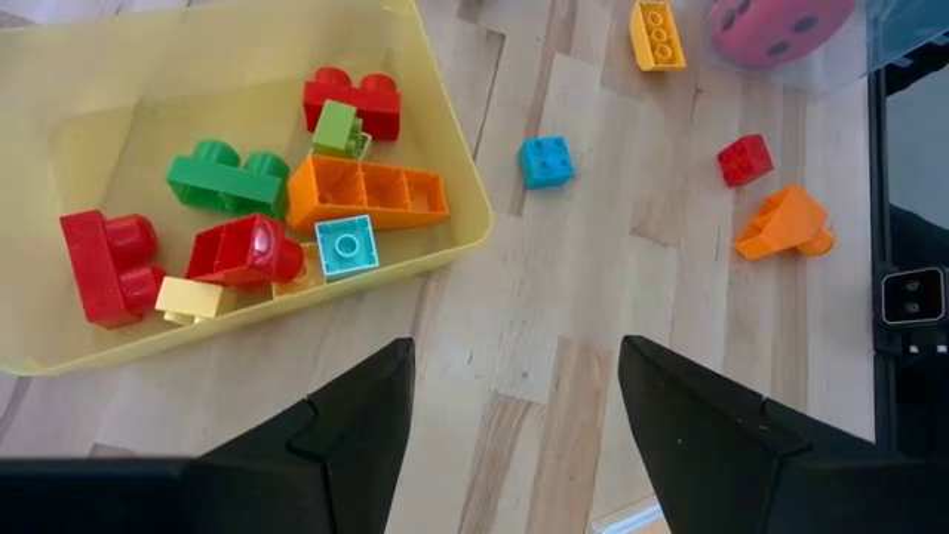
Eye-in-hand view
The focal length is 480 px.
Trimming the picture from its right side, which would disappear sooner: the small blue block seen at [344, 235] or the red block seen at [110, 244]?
the small blue block
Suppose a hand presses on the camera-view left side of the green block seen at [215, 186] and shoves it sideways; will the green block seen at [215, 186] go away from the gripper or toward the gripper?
toward the gripper
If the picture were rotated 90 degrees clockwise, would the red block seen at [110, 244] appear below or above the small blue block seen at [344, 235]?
above
